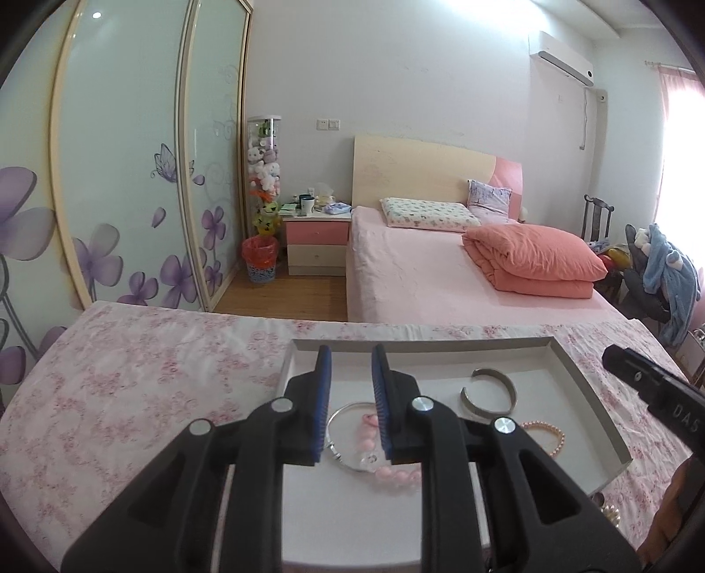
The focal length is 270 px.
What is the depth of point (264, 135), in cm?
163.4
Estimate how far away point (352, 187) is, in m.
1.94
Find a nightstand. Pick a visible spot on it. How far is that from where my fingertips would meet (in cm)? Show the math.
Where the fingertips would meet: at (351, 358), depth ≈ 13.1 cm
Nightstand: at (317, 239), depth ≈ 185.0 cm
Forward = object depth - fingertip depth = 185.0 - 13.1 = 171.9 cm
Right of the fingertips ≈ -23.9 cm
Down from the fingertips ≈ -36.7 cm
Straight-line distance = √(forward² + right² + down²) = √(171.9² + (-23.9)² + (-36.7)²) = 177.4 cm
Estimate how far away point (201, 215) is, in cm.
136.5
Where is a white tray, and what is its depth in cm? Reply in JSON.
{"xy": [339, 520], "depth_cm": 13.8}
